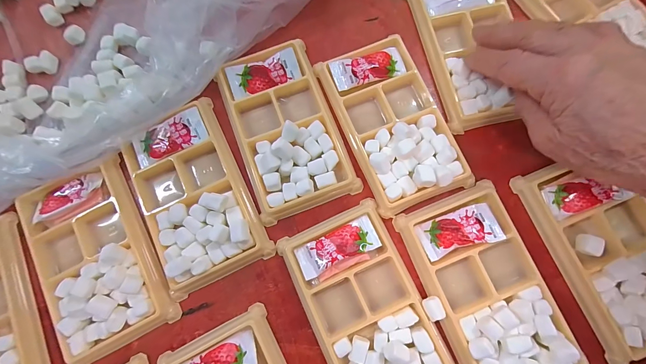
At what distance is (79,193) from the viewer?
8.68 inches

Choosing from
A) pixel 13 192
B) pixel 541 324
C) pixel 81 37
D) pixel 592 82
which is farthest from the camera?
pixel 81 37

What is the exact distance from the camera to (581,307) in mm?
206

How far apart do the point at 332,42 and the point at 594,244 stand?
24.9 centimetres

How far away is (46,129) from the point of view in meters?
0.235

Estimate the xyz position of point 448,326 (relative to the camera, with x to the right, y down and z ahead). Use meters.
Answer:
(0.086, 0.098, 0.201)

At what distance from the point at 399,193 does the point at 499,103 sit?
0.105 m

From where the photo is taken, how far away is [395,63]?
0.240 meters

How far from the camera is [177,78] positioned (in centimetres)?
22.7

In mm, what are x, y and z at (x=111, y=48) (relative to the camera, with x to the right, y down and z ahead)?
(-176, -111, 247)

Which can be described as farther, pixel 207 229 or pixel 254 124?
pixel 254 124

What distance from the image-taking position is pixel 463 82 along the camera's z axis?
0.232 m

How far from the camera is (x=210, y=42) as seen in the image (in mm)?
235

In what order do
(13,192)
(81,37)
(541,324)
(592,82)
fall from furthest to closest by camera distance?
(81,37), (13,192), (541,324), (592,82)

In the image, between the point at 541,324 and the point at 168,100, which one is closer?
the point at 541,324

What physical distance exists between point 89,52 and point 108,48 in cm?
2.0

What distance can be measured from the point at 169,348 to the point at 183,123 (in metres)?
0.162

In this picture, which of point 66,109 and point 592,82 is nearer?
point 592,82

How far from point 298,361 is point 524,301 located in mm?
158

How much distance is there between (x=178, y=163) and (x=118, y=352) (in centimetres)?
13.9

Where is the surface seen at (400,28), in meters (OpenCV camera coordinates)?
(0.067, -0.133, 0.258)

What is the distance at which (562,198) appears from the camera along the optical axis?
0.705 feet

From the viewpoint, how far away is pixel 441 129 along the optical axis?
226 millimetres
